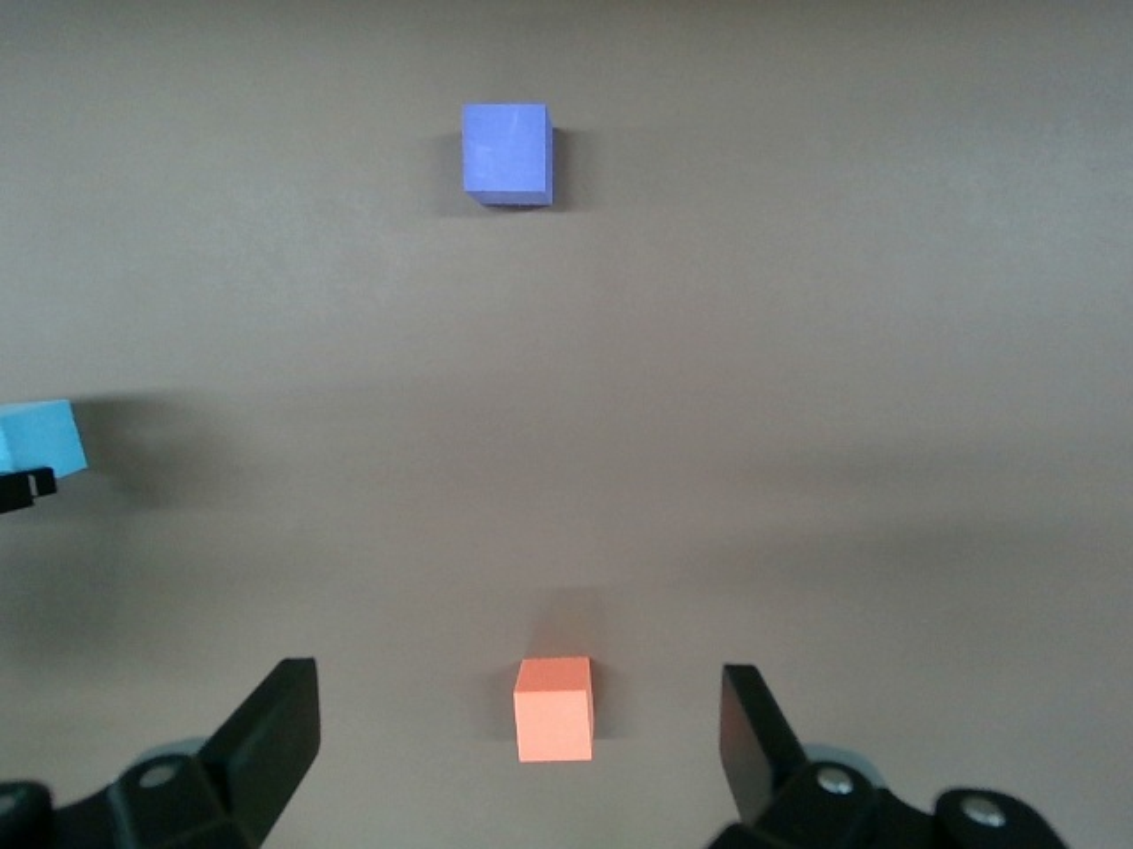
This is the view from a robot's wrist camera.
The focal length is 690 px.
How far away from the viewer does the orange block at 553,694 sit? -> 56.1 cm
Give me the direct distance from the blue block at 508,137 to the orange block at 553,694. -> 43.3 cm
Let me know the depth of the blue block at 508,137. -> 48.4 cm
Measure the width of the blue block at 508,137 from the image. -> 6.2 cm
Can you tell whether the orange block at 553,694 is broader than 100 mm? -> no
